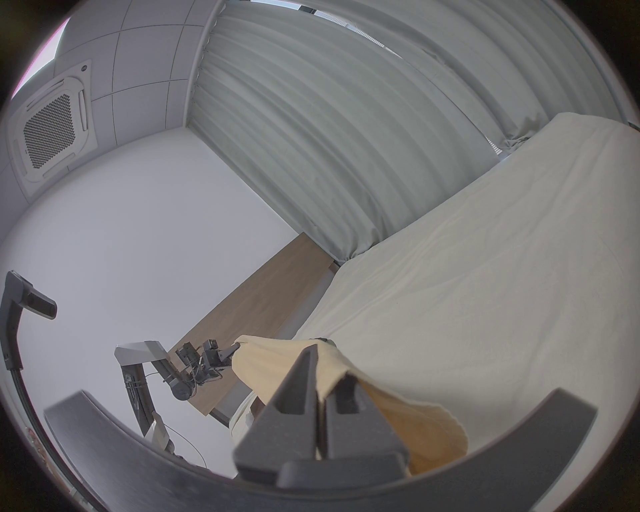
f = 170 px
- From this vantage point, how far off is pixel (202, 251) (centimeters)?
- 111.1 centimeters
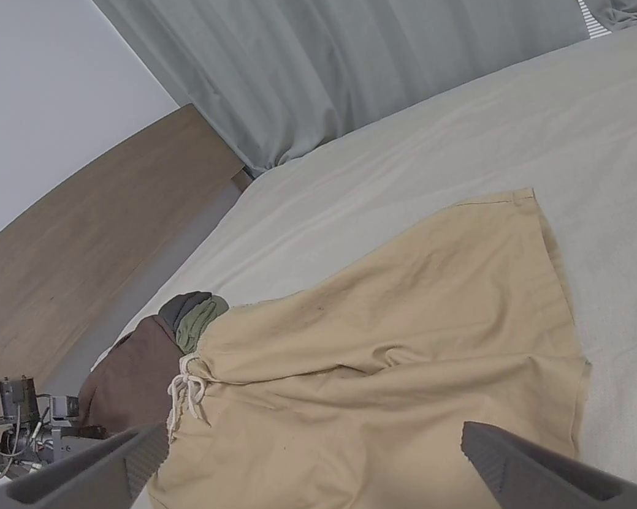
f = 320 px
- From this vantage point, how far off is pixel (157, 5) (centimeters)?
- 102.2 centimeters
